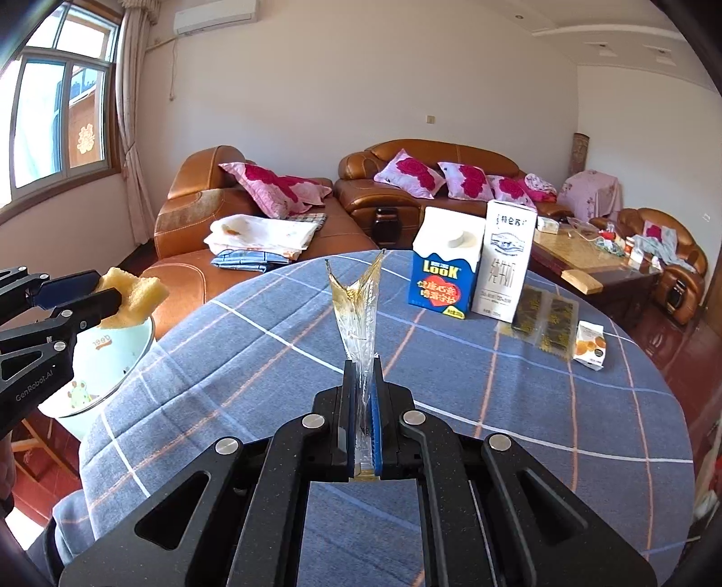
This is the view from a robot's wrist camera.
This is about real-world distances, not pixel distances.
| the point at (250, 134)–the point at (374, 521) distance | 273.5 cm |
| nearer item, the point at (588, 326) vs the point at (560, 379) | The point at (560, 379) |
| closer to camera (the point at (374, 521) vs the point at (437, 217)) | The point at (374, 521) |
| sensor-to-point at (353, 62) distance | 195.2 cm |
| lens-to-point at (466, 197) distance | 210.5 cm |
